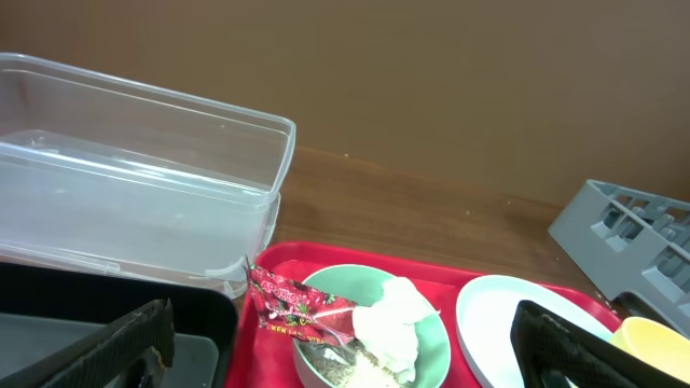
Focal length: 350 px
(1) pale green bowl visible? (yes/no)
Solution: Yes
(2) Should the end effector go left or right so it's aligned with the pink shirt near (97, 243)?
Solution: I can't spot any pink shirt.
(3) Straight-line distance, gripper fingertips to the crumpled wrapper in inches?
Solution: 6.2 inches
